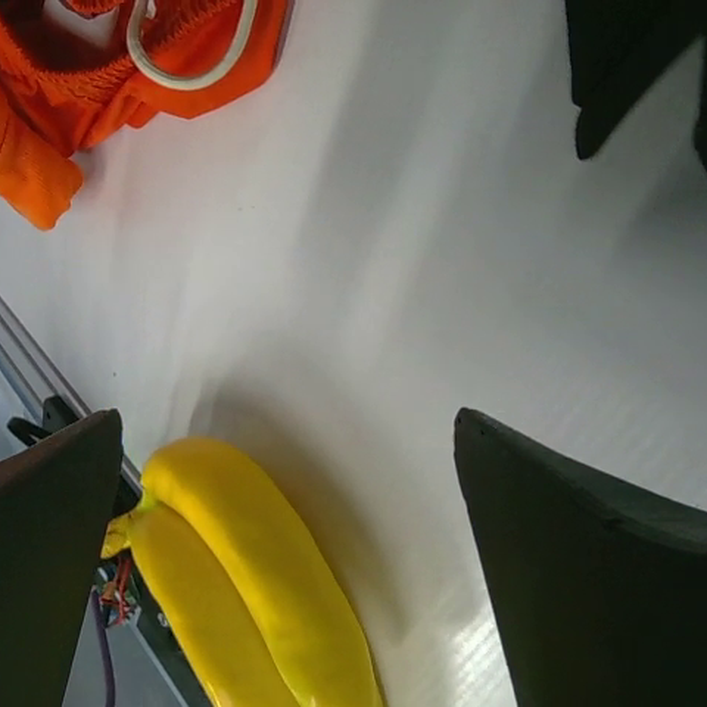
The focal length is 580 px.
Query: how far sideways is the white drawstring seen at (145, 65) from the tool tip
I need it in millimeters.
Result: Left by 52 mm.
Query: What's the along-axis gap between the gripper tips and the white drawstring seen at (145, 65), in millimeters?
Result: About 135 mm.
